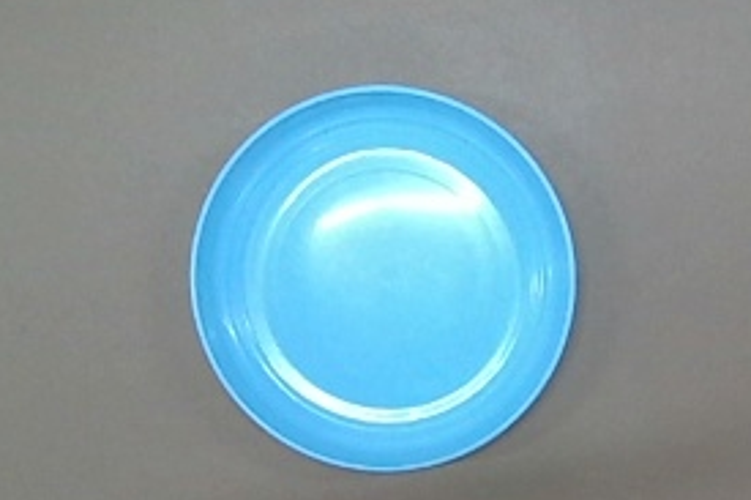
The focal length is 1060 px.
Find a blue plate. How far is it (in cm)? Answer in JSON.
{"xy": [383, 255], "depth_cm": 55.7}
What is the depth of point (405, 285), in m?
0.559
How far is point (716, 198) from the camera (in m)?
0.566
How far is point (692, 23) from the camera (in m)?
0.556
